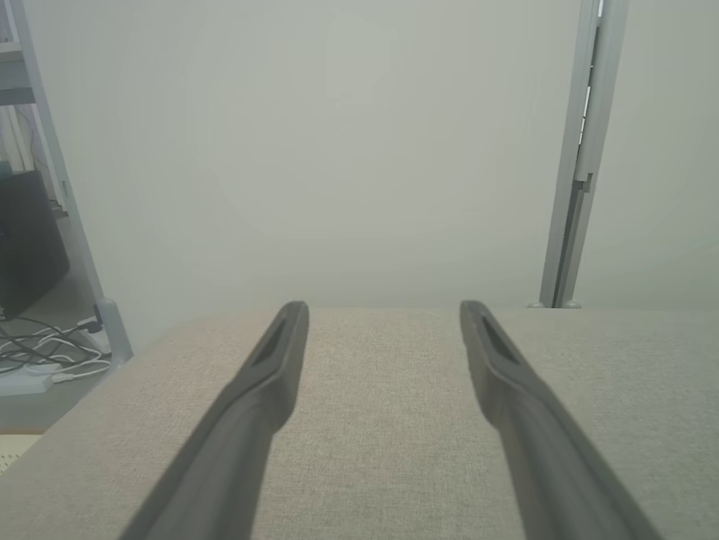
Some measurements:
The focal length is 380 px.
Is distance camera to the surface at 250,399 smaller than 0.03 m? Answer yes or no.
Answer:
no
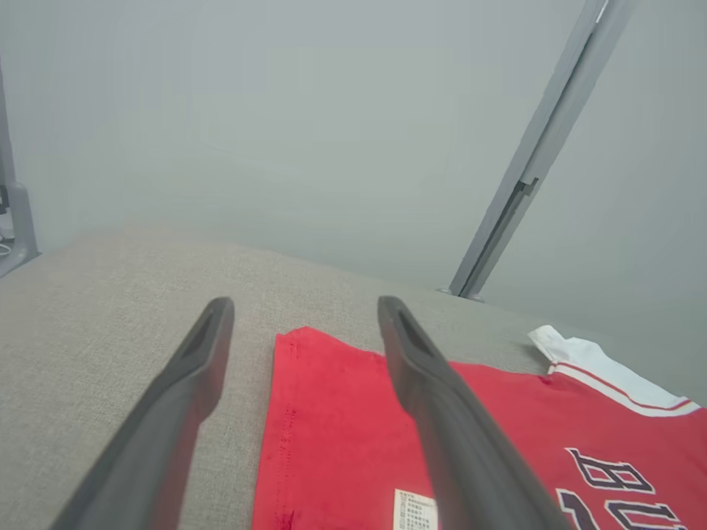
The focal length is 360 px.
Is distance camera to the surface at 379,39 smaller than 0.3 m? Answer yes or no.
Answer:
no
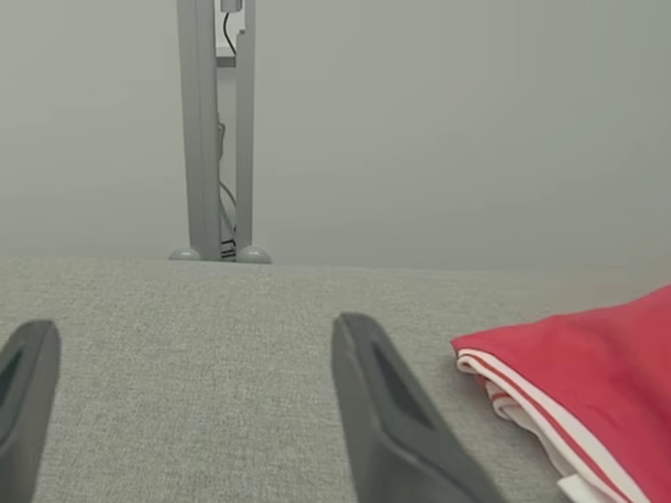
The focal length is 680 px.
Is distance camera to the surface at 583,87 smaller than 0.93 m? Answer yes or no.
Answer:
yes
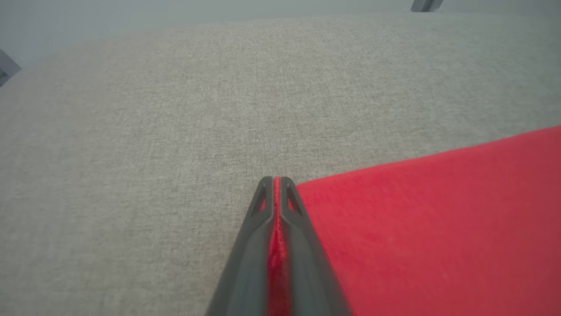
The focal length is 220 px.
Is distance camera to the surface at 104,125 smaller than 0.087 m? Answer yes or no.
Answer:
no
